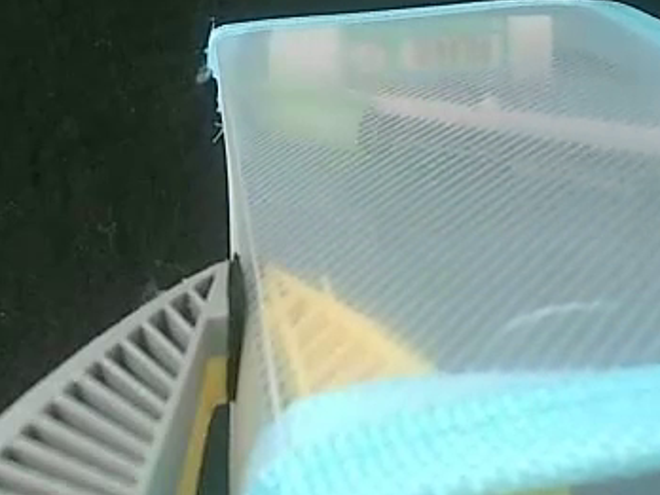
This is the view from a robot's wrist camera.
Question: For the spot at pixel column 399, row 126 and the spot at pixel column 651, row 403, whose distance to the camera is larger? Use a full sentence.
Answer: Checking the spot at pixel column 399, row 126 against the spot at pixel column 651, row 403, the farther from the camera turns out to be the spot at pixel column 399, row 126.

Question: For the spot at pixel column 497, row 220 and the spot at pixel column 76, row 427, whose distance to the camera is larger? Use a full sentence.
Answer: Checking the spot at pixel column 497, row 220 against the spot at pixel column 76, row 427, the farther from the camera turns out to be the spot at pixel column 497, row 220.

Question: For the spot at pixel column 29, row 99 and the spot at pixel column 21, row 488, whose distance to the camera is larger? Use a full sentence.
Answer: Checking the spot at pixel column 29, row 99 against the spot at pixel column 21, row 488, the farther from the camera turns out to be the spot at pixel column 29, row 99.

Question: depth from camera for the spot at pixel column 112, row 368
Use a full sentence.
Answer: In this image, the depth of the spot at pixel column 112, row 368 is roughly 107 millimeters.

